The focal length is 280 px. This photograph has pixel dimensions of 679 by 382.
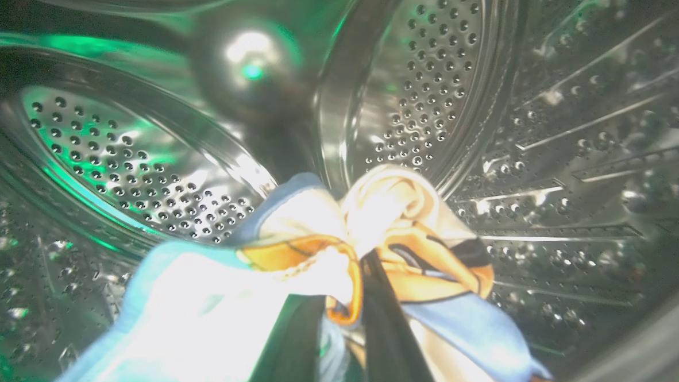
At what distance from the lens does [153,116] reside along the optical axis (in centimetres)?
28.3

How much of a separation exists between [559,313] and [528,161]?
134 mm

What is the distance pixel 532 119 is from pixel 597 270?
141 millimetres

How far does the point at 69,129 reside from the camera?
0.272 m

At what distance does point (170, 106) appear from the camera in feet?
0.922

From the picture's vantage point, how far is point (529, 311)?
22.6 centimetres

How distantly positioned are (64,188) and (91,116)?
8.7 centimetres

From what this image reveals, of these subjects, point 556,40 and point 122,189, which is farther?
point 122,189

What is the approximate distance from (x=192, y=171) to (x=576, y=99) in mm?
380

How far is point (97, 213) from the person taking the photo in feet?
1.015

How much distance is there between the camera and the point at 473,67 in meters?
0.286

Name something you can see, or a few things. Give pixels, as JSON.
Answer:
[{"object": "clothes", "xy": [384, 220]}]

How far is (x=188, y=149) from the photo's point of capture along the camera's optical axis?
12.11 inches

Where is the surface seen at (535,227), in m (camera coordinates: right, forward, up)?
(0.176, 0.245, -0.033)

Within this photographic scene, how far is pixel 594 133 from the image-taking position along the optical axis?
20.9 cm

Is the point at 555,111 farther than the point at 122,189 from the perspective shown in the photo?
No

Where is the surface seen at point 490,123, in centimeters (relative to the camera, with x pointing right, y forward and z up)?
(16.2, 29.4, 7.3)
